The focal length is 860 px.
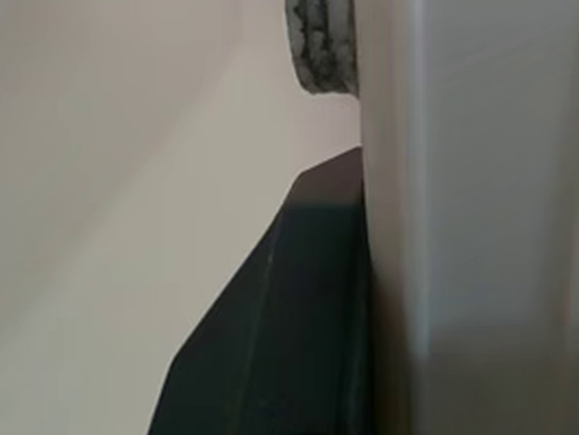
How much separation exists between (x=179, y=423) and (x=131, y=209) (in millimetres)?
158

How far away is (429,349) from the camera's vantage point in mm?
65

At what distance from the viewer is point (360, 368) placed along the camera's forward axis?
61 millimetres

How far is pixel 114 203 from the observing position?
0.695 feet

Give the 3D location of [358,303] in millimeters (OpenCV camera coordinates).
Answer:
(5, 6, 64)

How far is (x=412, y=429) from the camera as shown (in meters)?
0.070

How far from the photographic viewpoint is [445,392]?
0.067 m

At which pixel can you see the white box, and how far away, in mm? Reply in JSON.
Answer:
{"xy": [530, 153], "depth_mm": 58}

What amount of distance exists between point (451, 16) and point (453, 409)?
3.1cm

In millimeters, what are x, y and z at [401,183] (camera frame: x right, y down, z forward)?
(8, -2, 61)

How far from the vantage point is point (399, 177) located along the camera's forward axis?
0.061 metres

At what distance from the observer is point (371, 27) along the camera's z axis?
0.059 metres

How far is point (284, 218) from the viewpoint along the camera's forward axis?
0.073m
